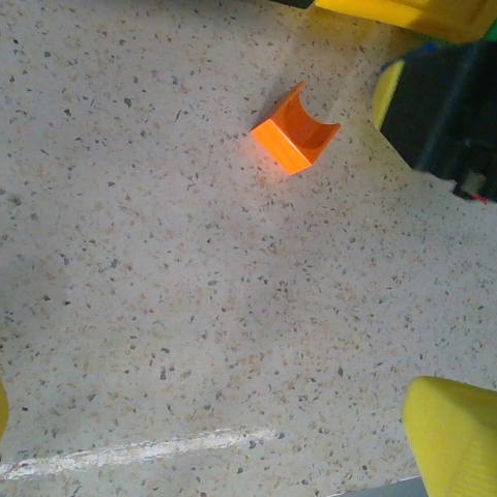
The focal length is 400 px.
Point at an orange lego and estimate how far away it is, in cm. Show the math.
Location: (291, 135)
Edge pixels: (275, 106), (320, 154)
Size in the image = √((320 − 275)² + (154 − 106)²) = 66 px
Actual size ≈ 3.2 cm
Depth = focal length × actual size ÷ size in the image = 400 × 3.2 ÷ 66 = 19.4 cm
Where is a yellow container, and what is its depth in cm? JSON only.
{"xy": [459, 21], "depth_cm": 22.3}
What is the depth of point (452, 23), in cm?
22.1
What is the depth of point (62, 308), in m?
0.166
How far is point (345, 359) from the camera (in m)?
0.219
